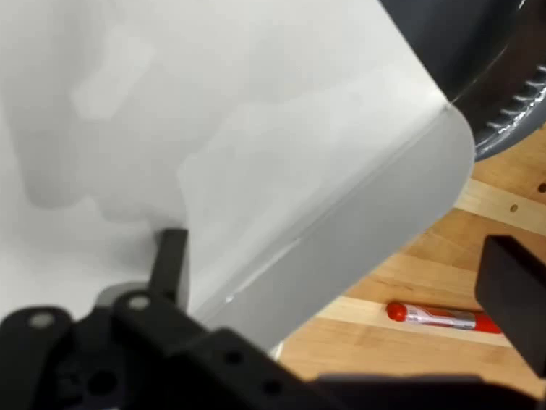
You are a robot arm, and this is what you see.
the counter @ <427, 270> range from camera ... 45.6 centimeters
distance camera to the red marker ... 48.3 centimeters
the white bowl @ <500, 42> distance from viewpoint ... no white bowl visible
